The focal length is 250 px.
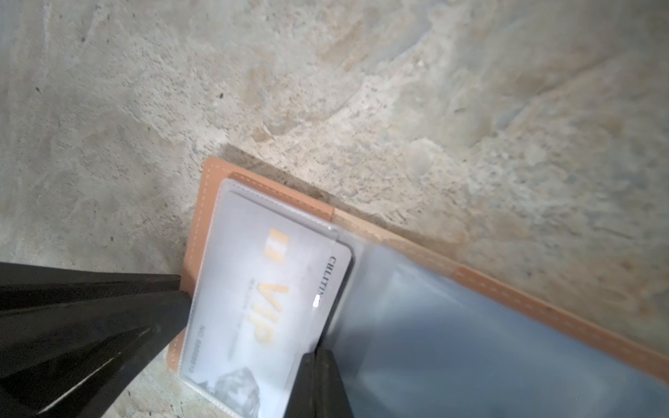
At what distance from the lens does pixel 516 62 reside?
0.08 meters

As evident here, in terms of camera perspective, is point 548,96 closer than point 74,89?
Yes

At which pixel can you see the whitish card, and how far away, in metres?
[267,293], 0.097 metres

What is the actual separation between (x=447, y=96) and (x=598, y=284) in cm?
6.4

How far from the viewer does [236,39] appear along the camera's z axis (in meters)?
0.11

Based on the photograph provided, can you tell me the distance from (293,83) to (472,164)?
7.0cm

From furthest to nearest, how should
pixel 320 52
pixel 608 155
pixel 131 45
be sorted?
pixel 131 45
pixel 320 52
pixel 608 155

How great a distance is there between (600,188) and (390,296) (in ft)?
0.21

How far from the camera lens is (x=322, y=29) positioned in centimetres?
9.5

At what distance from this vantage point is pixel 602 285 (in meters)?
0.07

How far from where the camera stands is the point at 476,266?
3.18 inches

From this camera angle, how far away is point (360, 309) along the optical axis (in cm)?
9.0

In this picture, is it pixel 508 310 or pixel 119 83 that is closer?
pixel 508 310

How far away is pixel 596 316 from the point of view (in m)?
0.07

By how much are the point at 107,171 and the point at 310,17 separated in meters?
0.14

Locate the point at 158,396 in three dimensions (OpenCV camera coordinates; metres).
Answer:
(-0.102, 0.101, 0.131)

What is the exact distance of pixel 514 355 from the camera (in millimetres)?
76

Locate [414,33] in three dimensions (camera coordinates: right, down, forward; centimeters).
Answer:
(2.5, -5.2, 8.5)
